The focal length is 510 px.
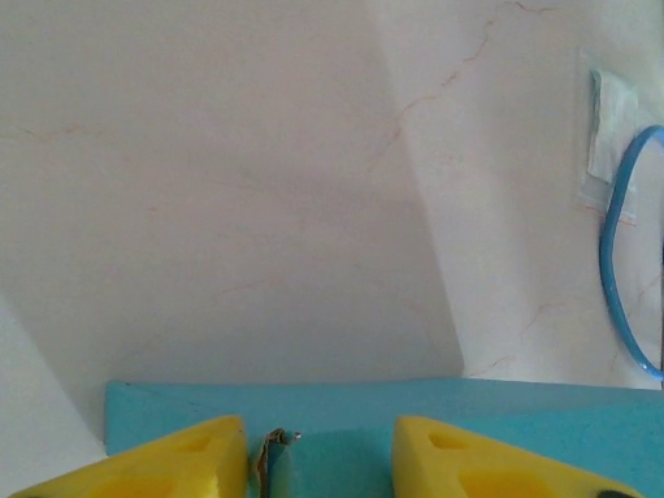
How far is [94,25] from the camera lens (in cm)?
19.6

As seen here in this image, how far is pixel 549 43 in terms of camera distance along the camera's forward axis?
1.242 ft

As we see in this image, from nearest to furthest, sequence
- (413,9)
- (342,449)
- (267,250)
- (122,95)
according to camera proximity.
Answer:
(342,449) → (122,95) → (267,250) → (413,9)

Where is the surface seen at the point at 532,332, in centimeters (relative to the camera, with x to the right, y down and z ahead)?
(13.4, 5.6, 34.6)

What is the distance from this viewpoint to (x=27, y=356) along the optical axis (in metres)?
0.18

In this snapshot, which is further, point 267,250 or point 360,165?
point 360,165

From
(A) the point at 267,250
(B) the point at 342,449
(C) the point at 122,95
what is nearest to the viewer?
(B) the point at 342,449

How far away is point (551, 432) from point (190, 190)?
0.525ft

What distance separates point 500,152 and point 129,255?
0.803 ft

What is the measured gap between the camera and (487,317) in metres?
0.32

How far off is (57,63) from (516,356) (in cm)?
30.2

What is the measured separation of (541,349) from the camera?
0.35 meters

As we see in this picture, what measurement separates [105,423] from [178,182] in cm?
9.9

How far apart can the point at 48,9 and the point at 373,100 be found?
0.16 meters

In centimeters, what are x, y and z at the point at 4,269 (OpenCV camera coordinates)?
(-11.5, 0.7, 17.4)

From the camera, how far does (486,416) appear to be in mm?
124

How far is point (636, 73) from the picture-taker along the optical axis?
454 millimetres

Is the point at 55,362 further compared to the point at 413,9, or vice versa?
the point at 413,9

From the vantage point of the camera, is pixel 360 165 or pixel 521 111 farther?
pixel 521 111

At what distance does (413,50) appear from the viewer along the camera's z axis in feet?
0.98

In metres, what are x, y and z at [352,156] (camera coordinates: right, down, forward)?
(0.011, -0.048, 0.267)

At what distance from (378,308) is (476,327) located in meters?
0.08

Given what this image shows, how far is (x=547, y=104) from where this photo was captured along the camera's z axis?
37.3cm
